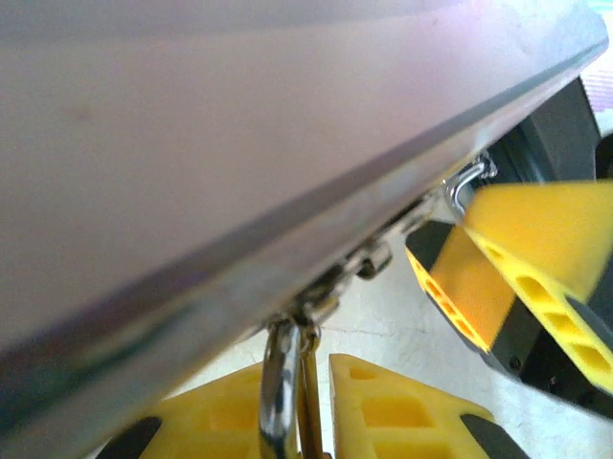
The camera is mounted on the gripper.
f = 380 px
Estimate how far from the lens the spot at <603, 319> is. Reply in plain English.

Along the camera's viewing axis, the spot at <603, 319> is 8.6 cm out.

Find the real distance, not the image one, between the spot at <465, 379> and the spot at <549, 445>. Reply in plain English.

Going straight from the spot at <465, 379> to the spot at <549, 445> covers 18.5 cm.

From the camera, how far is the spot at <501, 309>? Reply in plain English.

The spot at <501, 309> has a depth from the camera of 16.9 cm.

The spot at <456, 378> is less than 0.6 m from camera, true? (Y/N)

Y.

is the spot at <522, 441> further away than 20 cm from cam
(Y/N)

Y.

